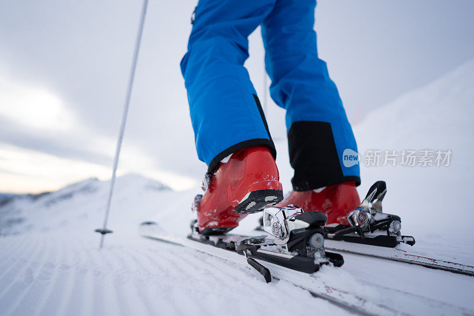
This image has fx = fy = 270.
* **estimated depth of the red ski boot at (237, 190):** 0.574 meters
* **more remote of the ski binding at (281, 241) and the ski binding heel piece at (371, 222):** The ski binding heel piece
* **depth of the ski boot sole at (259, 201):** 0.542 meters
